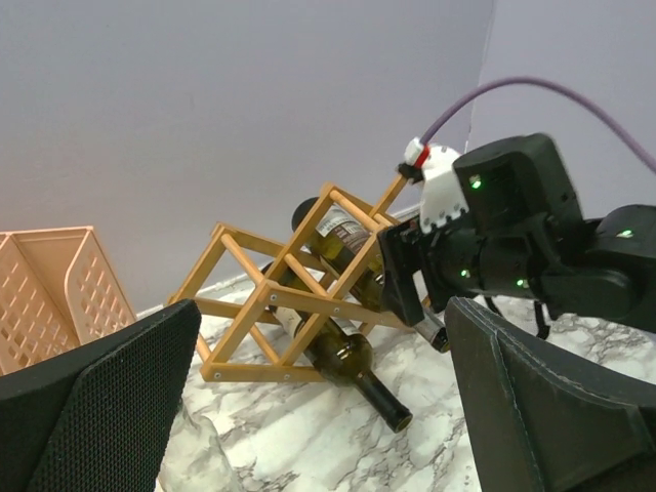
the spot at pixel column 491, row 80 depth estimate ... 81.4 cm.
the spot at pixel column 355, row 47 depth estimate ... 65.8 cm.
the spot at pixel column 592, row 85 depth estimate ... 65.6 cm.
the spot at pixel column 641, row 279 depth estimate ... 26.2 cm.
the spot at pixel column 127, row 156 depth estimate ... 57.9 cm.
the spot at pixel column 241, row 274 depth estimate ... 79.0 cm.
